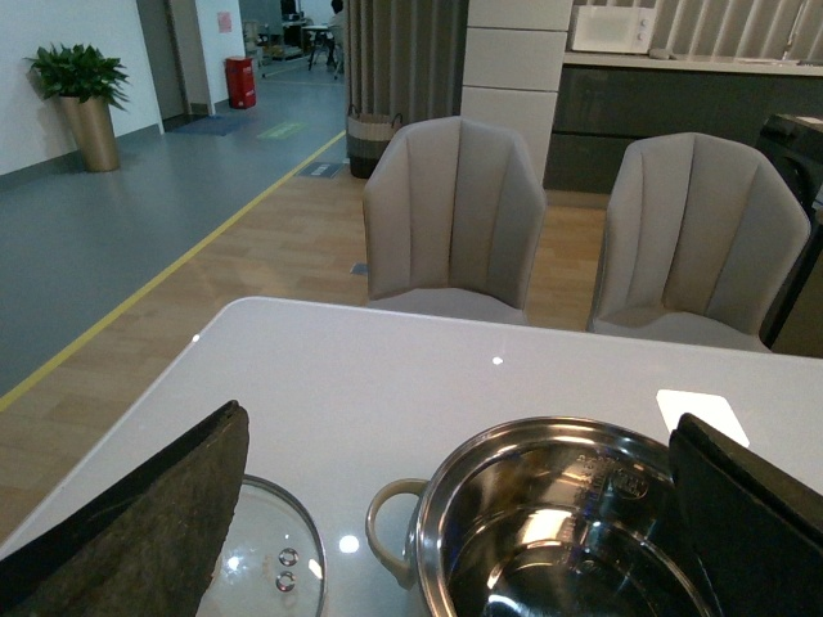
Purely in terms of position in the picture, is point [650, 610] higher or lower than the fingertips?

Lower

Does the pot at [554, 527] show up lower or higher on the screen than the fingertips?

Lower

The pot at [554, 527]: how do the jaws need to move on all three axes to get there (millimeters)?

Right: 111 millimeters, down: 294 millimeters and forward: 202 millimeters

